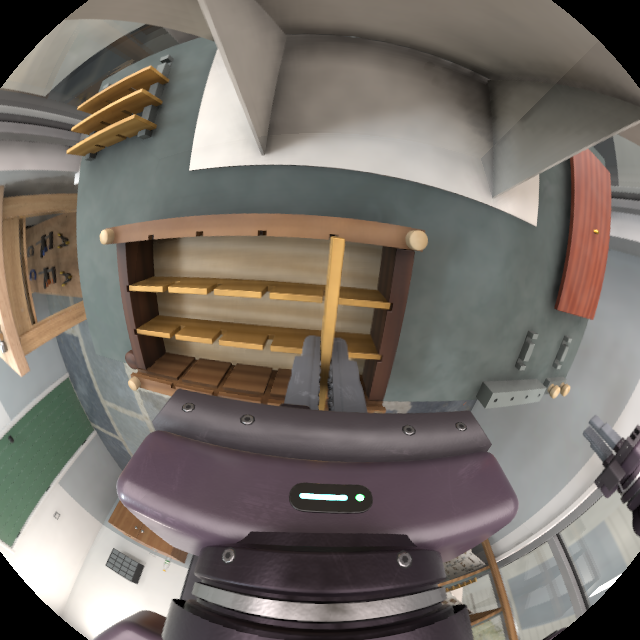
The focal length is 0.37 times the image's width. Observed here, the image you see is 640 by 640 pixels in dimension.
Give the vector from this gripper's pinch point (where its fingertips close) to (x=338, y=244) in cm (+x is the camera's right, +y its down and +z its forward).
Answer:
(0.6, -5.6, -5.4)

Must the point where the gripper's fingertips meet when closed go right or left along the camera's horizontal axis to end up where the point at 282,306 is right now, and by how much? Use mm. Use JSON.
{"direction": "left", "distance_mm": 41}

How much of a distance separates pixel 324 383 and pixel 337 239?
0.266 ft

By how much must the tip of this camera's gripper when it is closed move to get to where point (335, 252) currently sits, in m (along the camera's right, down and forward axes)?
(0.004, -0.053, -0.052)

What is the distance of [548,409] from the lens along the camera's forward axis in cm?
71.2

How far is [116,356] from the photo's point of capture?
0.935ft

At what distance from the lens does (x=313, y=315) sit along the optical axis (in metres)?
0.241

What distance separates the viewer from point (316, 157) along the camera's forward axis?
7.54 inches

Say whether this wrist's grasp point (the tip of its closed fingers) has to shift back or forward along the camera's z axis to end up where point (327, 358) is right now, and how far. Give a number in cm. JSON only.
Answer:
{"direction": "back", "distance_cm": 3.2}

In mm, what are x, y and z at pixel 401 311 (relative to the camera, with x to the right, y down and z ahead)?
(67, -7, 188)

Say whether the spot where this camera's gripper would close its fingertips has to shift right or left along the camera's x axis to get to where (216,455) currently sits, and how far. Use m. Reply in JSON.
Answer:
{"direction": "left", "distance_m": 0.030}

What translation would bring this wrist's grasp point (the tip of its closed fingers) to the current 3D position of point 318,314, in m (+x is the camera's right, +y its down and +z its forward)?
(-0.005, -0.026, 0.078)

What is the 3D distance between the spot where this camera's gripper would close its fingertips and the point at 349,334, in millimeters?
83

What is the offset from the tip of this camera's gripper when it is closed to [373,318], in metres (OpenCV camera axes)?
(0.051, -0.022, 0.072)

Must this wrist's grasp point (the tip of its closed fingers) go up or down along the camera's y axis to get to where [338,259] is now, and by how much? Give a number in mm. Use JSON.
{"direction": "up", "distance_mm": 49}

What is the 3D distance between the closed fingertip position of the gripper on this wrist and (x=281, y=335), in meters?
0.075

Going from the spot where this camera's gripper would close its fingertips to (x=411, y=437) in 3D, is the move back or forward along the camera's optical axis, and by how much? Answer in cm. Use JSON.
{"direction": "back", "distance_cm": 9.9}

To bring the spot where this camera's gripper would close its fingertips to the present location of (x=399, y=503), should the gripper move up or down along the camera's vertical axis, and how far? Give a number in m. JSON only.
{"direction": "down", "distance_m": 0.022}
